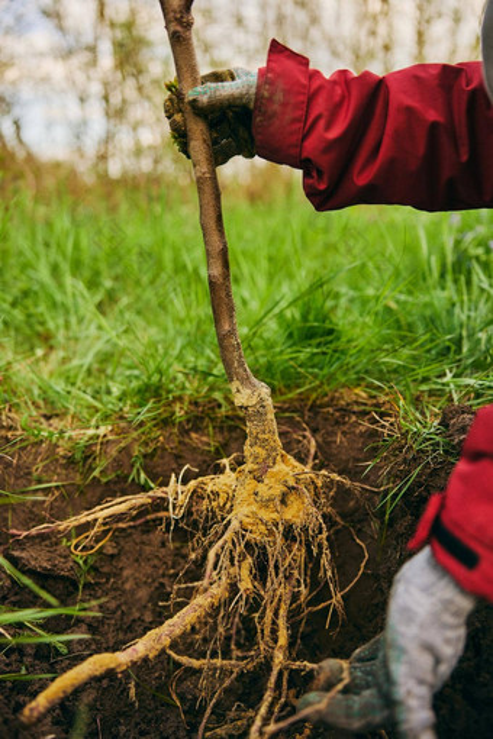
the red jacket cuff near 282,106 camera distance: 0.767 m
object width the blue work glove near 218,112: 0.098 m
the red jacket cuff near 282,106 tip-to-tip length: 0.117 m
